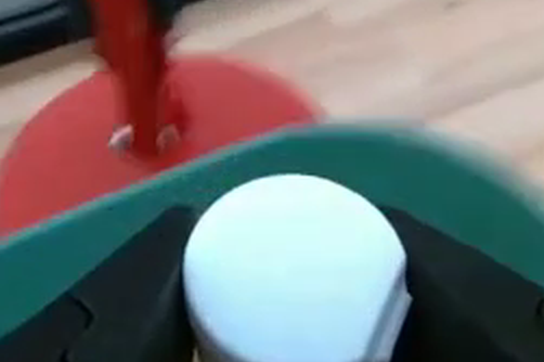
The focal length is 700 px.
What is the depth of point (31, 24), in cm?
36.9
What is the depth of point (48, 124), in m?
0.30
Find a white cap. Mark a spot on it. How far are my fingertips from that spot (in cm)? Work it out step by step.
Where the fingertips would meet: pixel (287, 243), depth ~ 11.0 cm
White cap: pixel (295, 252), depth ~ 8.8 cm
Ahead = object depth - fingertip depth = 8.8 - 11.0 = -2.2 cm
Right of the fingertips ~ -0.1 cm
Down from the fingertips ~ -0.2 cm
Distance = sqrt(ahead**2 + right**2 + down**2) = sqrt((-2.2)**2 + (-0.1)**2 + (-0.2)**2) = 2.2 cm
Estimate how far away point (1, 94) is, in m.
0.36
